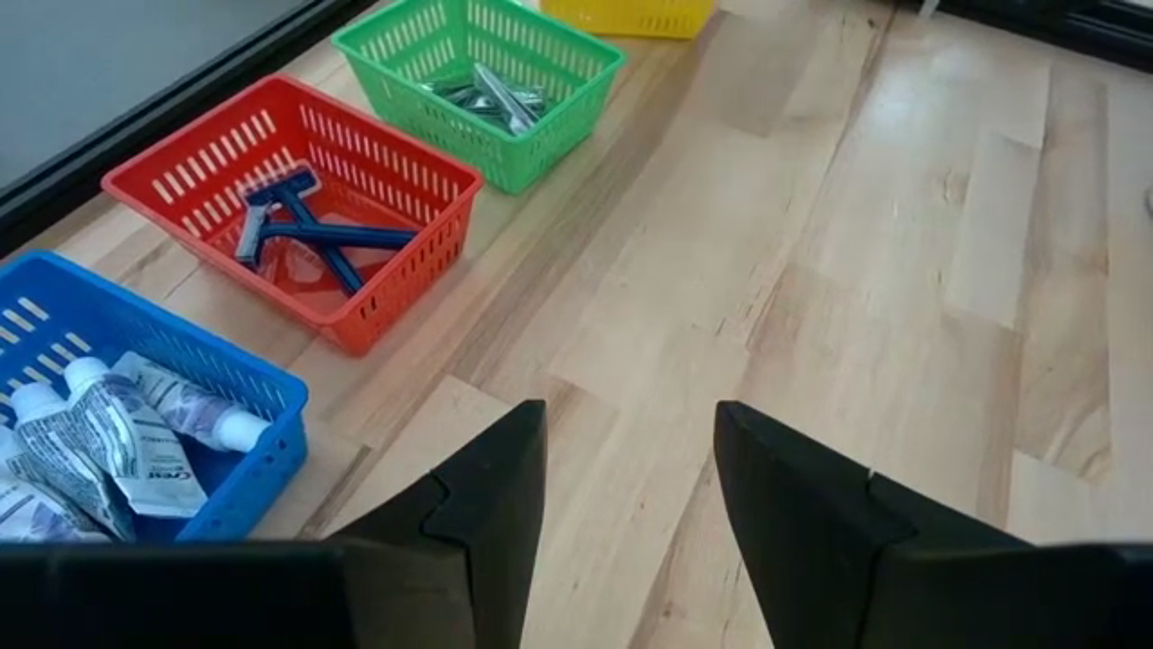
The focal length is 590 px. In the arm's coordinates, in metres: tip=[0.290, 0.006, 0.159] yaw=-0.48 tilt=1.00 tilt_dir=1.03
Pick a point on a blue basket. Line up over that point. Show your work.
Blue basket: at (74, 316)
Where the gripper would land: (567, 616)
Error right in the image ≈ -0.238 m
Error up in the image ≈ 0.119 m
Image right, in the arm's axes = (cos(yaw), sin(yaw)) = (cos(-0.48), sin(-0.48)) = (0.887, -0.462)
Image up, in the arm's axes = (-sin(yaw), cos(yaw)) = (0.462, 0.887)
Move = error right · image right + error up · image up = -0.238 · (0.887, -0.462) + 0.119 · (0.462, 0.887) = (-0.156, 0.216) m
New position = tip + move = (0.290, 0.006) + (-0.156, 0.216) = (0.134, 0.222) m
Length of the move = √((-0.156)² + 0.216²) = 0.266 m
Lined up before moving (within 0.02 m)? 0.266 ≥ 0.02, so no
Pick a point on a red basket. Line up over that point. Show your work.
Red basket: at (393, 186)
Where the gripper would land: (567, 616)
Error right in the image ≈ -0.107 m
Error up in the image ≈ 0.216 m
Image right, in the arm's axes = (cos(yaw), sin(yaw)) = (cos(-0.48), sin(-0.48)) = (0.887, -0.462)
Image up, in the arm's axes = (-sin(yaw), cos(yaw)) = (0.462, 0.887)
Move = error right · image right + error up · image up = -0.107 · (0.887, -0.462) + 0.216 · (0.462, 0.887) = (0.005, 0.241) m
New position = tip + move = (0.290, 0.006) + (0.005, 0.241) = (0.295, 0.247) m
Length of the move = √(0.005² + 0.241²) = 0.241 m
Lined up before moving (within 0.02 m)? 0.241 ≥ 0.02, so no
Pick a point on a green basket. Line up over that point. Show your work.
Green basket: at (418, 44)
Where the gripper would land: (567, 616)
Error right in the image ≈ -0.113 m
Error up in the image ≈ 0.351 m
Image right, in the arm's axes = (cos(yaw), sin(yaw)) = (cos(-0.48), sin(-0.48)) = (0.887, -0.462)
Image up, in the arm's axes = (-sin(yaw), cos(yaw)) = (0.462, 0.887)
Move = error right · image right + error up · image up = -0.113 · (0.887, -0.462) + 0.351 · (0.462, 0.887) = (0.062, 0.364) m
New position = tip + move = (0.290, 0.006) + (0.062, 0.364) = (0.352, 0.370) m
Length of the move = √(0.062² + 0.364²) = 0.369 m
Lined up before moving (within 0.02 m)? 0.369 ≥ 0.02, so no
